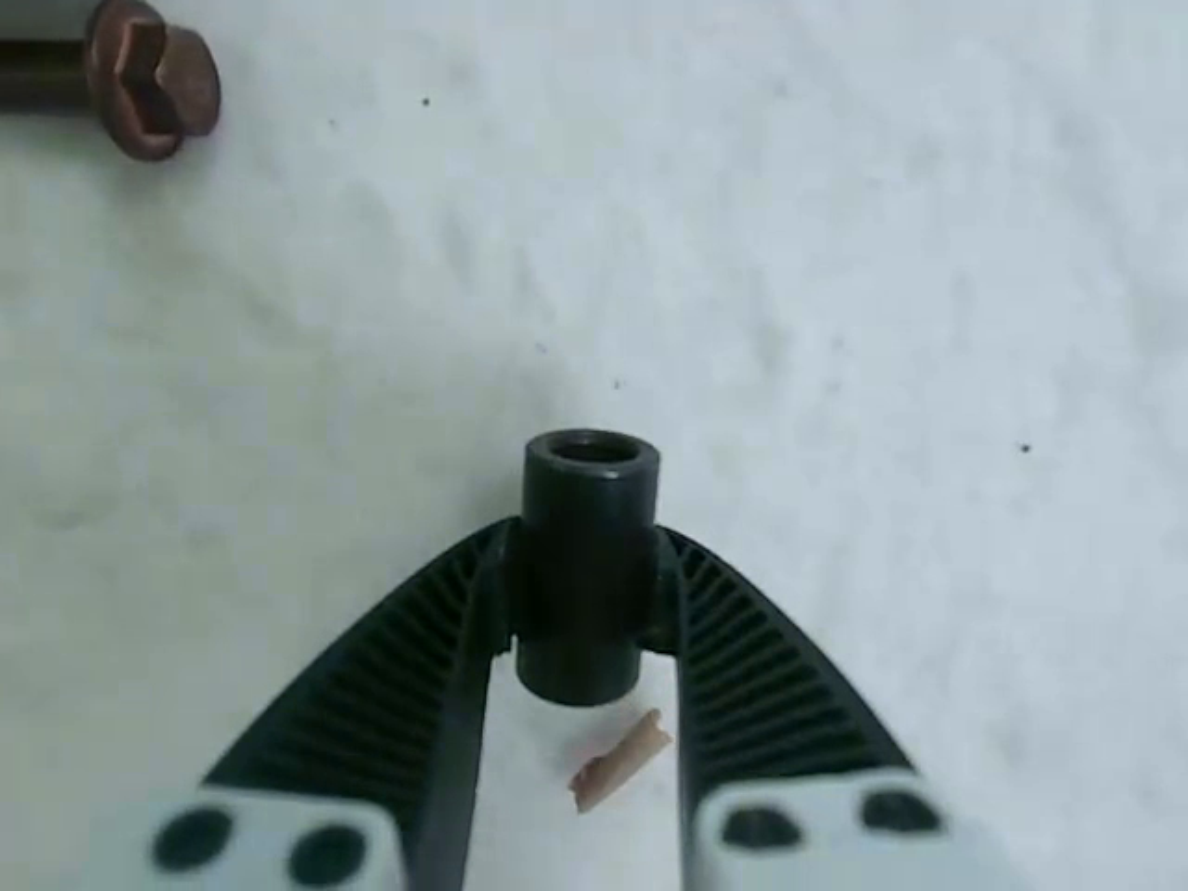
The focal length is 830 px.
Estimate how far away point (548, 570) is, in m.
0.115
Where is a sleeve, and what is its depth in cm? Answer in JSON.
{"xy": [587, 492], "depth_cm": 11.0}
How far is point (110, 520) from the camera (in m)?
0.138
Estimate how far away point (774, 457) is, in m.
0.137
